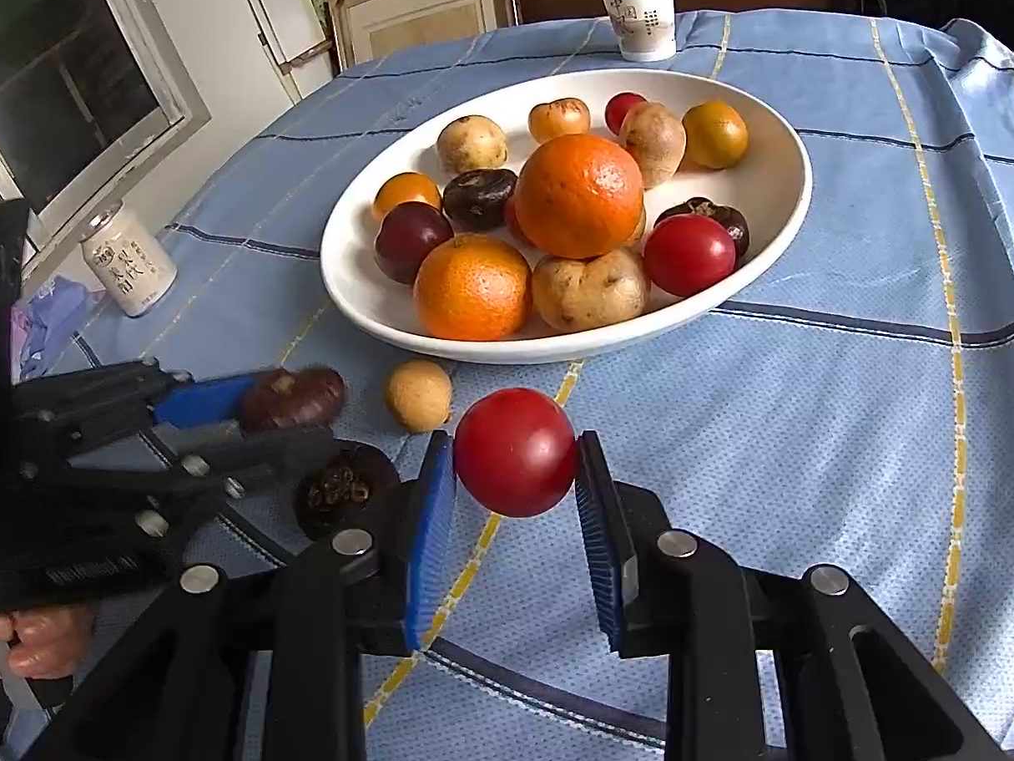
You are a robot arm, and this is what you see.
Operator: If the image were flipped vertically, which would be further left, the small tan fruit seen at x=418, y=395 or the paper cup?
Robot: the small tan fruit
Operator: A tool is carried from the paper cup straight over to the small tan fruit seen at x=418, y=395. Does it head right or left in the picture?
Robot: left
Operator: Is it true that the small red tomato seen at x=516, y=451 is closer to the camera than the paper cup?
Robot: yes
Operator: Would the small red tomato seen at x=516, y=451 need a longer hook than the paper cup to pull it in to the camera?
Robot: no
